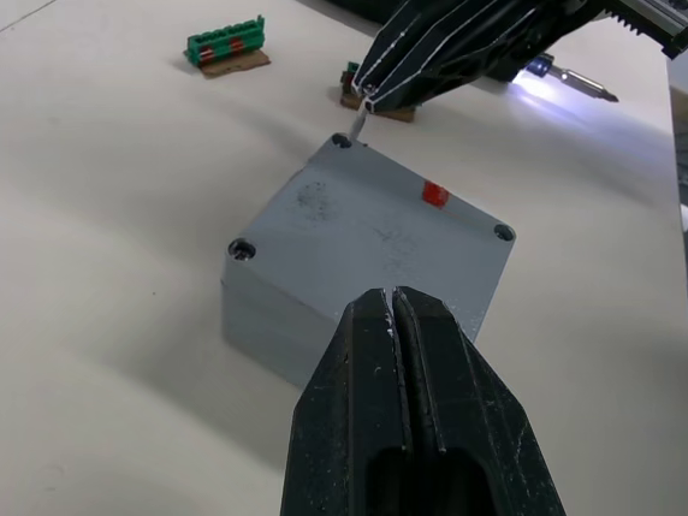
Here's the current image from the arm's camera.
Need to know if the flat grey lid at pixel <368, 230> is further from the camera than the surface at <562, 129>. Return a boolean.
False
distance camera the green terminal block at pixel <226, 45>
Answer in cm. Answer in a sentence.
Seen from the camera, the green terminal block at pixel <226, 45> lies at a depth of 25.1 centimeters.
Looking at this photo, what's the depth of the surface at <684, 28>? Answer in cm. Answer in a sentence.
In this image, the depth of the surface at <684, 28> is roughly 15.1 centimeters.
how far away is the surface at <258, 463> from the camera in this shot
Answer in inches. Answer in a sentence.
From the viewpoint of this photo, the surface at <258, 463> is 5.7 inches away.
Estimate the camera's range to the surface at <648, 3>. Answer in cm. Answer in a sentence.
Looking through the camera, the surface at <648, 3> is about 15.4 centimeters away.
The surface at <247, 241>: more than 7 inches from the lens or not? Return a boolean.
False
